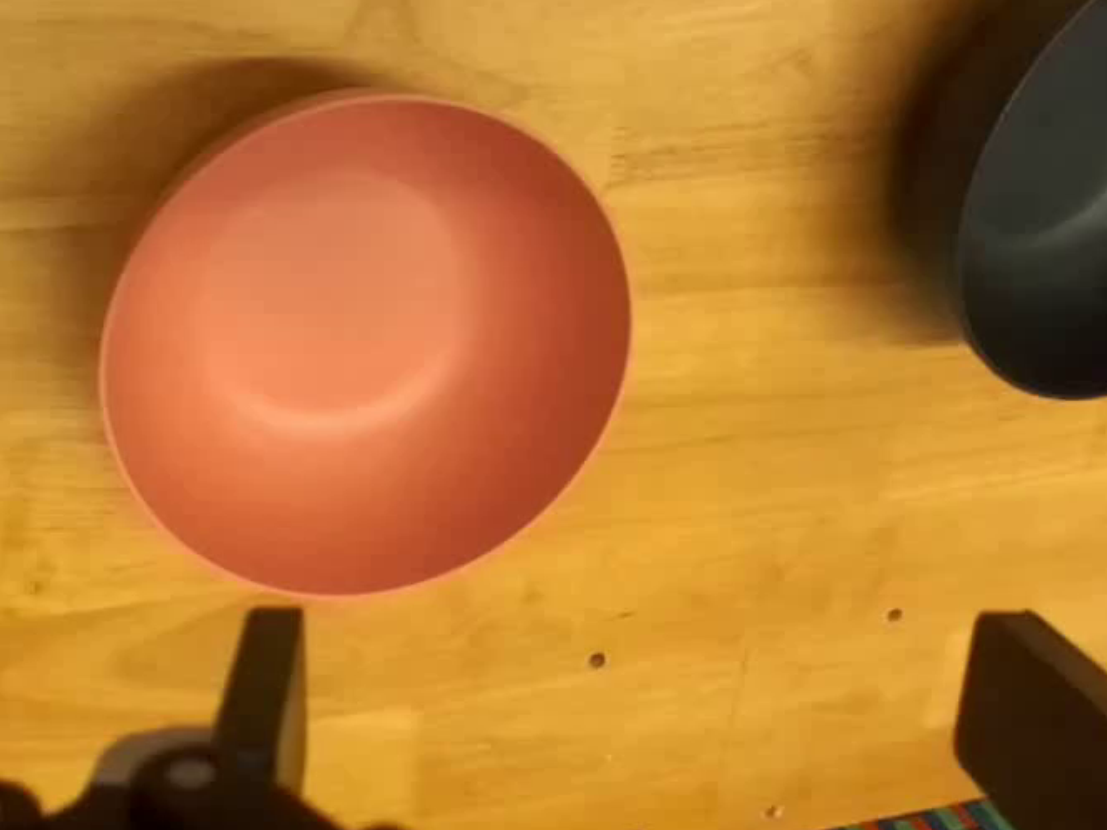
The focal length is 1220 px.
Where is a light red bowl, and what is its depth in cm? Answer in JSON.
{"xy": [364, 341], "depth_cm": 43.9}
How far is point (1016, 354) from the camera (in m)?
0.487
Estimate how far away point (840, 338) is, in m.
0.497
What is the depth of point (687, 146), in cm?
43.3
